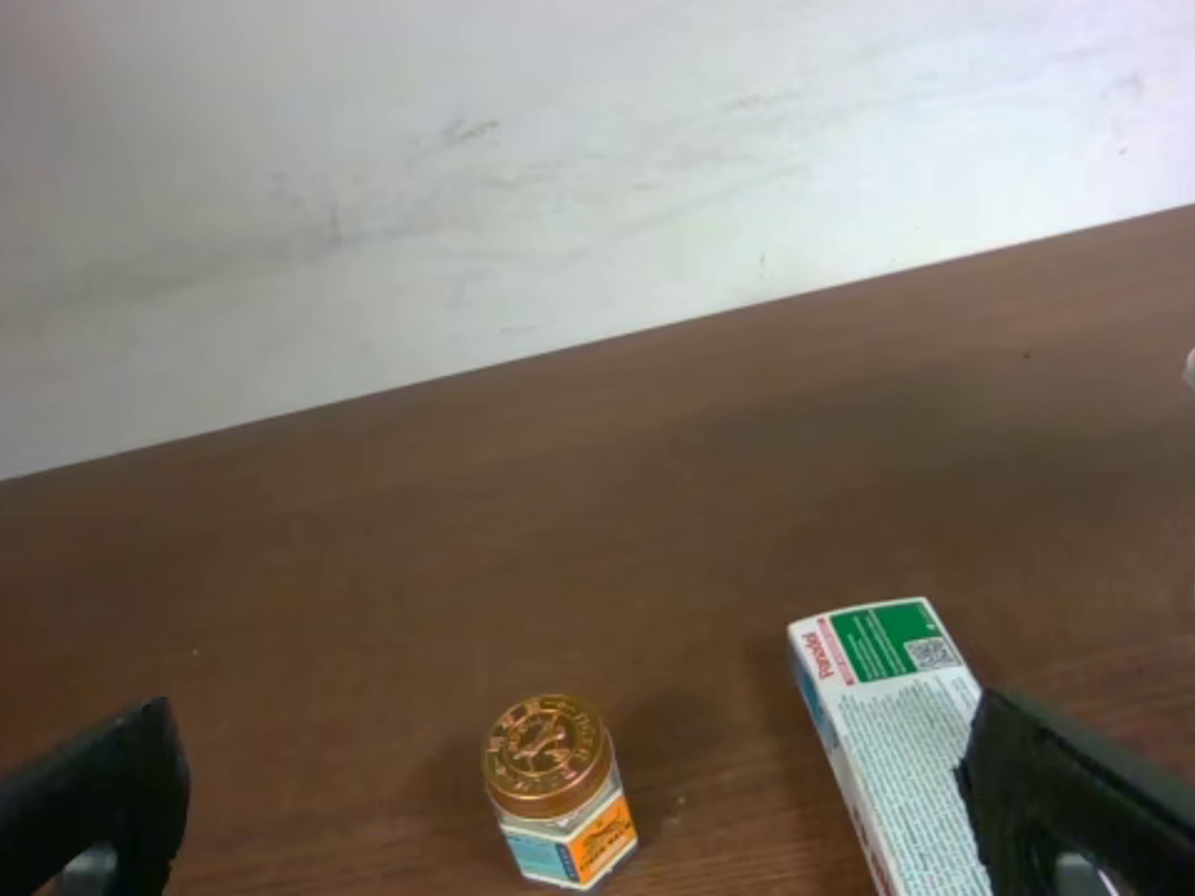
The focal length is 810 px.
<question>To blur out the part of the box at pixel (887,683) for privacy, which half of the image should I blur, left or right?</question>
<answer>Right.</answer>
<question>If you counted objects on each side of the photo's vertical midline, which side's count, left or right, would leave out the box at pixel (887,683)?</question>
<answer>Left.</answer>
